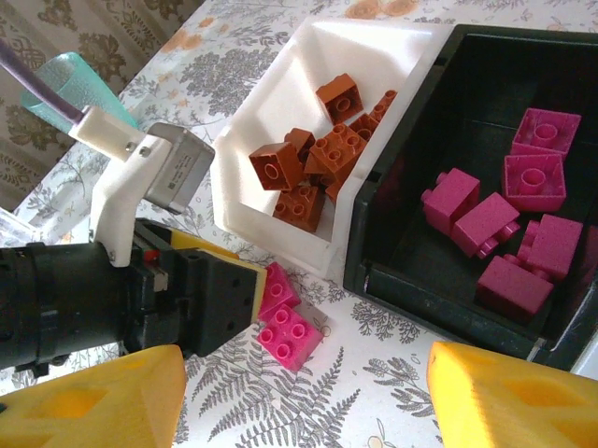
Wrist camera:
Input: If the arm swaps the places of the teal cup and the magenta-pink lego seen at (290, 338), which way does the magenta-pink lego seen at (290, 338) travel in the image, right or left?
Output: left
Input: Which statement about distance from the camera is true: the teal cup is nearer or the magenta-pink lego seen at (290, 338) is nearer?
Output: the magenta-pink lego is nearer
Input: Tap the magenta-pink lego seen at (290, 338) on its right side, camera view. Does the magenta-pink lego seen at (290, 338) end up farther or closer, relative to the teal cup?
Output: closer
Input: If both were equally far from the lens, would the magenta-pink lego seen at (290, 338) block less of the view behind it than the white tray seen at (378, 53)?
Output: yes
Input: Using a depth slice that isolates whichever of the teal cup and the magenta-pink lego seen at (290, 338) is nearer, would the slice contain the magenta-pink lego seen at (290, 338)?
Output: yes
